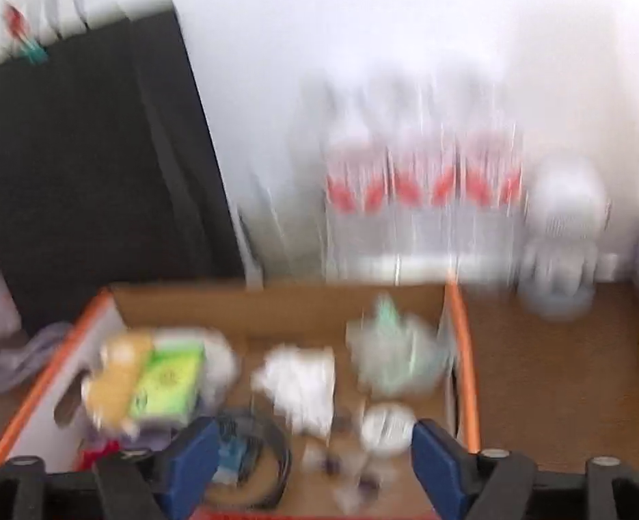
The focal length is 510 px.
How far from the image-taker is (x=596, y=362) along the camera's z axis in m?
0.39

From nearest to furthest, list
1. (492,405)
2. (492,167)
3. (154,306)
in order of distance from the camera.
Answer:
(492,405), (492,167), (154,306)

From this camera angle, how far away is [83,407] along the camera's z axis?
15.78 inches

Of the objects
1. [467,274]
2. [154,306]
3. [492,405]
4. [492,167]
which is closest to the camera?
[492,405]

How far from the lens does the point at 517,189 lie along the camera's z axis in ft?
1.41

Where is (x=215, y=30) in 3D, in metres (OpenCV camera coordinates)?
(-0.098, -0.221, 0.447)

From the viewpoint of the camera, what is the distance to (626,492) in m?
0.07

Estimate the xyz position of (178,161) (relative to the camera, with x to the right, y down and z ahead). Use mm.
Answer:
(-127, -91, 443)

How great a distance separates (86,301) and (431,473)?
47.4 cm

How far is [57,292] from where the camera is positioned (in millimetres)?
499

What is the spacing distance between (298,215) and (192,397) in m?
0.22

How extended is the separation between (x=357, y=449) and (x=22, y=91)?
426 millimetres

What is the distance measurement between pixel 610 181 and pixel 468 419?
0.33 metres

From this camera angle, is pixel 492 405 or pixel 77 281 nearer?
pixel 492 405

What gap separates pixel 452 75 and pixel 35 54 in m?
0.38

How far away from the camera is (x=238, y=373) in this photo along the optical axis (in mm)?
432

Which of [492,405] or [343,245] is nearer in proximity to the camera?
[492,405]

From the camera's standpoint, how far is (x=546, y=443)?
33.0 centimetres

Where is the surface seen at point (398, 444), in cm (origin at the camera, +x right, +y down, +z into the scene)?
(5.6, 13.0, 34.3)

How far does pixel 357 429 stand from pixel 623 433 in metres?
0.21

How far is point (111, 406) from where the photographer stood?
35.7cm

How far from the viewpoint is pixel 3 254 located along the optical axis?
488mm

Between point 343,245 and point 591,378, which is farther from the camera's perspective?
point 343,245
